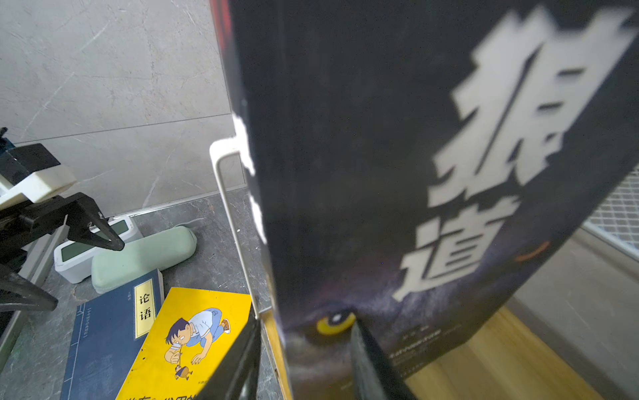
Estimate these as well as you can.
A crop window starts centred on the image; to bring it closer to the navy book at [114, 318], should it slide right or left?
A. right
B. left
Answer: B
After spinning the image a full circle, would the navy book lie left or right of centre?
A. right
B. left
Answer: B
